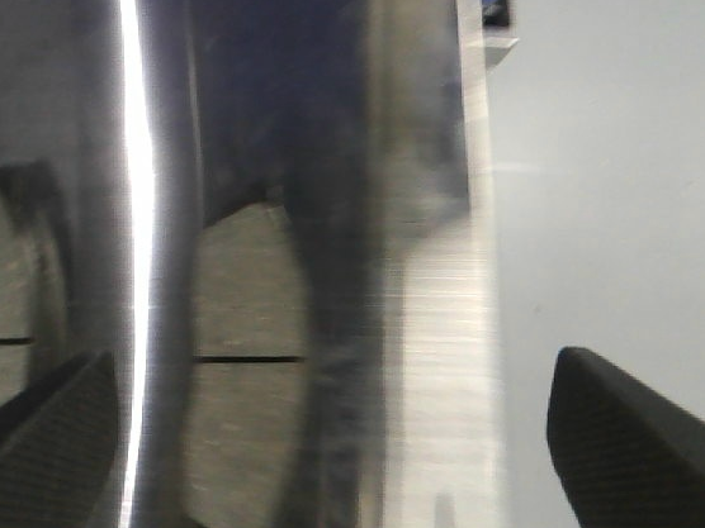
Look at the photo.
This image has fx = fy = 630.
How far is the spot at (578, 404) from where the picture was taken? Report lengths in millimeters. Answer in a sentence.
It's 106 millimetres away.
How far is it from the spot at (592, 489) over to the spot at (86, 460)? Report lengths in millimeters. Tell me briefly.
Best guess: 80 millimetres.
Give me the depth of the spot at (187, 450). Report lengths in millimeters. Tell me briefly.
Somewhere near 194 millimetres.
